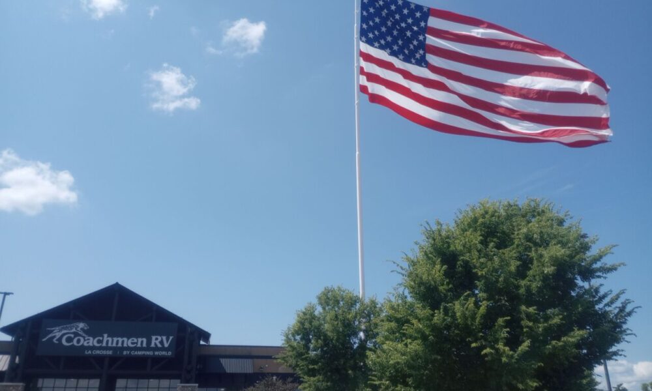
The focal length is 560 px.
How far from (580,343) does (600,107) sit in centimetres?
762

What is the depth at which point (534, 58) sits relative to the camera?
15.3 meters

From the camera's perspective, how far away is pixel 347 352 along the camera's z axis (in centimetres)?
2341

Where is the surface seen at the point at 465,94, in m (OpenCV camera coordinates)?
(3.85, -2.77, 15.37)

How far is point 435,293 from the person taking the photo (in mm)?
16609

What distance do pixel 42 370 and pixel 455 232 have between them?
96.4ft

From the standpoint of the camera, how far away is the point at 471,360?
52.0ft

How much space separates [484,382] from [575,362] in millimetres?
3706

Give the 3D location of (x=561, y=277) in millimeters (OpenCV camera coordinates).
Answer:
(7571, 2657, 17969)

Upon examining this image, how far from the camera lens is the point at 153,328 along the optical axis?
36375 millimetres

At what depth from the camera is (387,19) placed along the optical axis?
16891mm

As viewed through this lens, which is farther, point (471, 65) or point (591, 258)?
point (591, 258)

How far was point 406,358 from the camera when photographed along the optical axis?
15.2 meters

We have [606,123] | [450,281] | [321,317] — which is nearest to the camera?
[606,123]

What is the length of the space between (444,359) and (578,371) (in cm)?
490

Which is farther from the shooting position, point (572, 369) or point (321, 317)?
point (321, 317)

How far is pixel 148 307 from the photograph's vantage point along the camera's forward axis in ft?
126

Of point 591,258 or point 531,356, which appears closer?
point 531,356

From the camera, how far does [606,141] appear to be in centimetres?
1376

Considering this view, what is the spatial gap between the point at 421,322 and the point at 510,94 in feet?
22.2

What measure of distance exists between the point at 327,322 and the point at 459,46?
518 inches

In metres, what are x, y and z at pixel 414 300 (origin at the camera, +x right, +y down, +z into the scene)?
(2.71, 3.23, 17.12)

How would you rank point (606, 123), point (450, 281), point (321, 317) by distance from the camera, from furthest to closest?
point (321, 317), point (450, 281), point (606, 123)
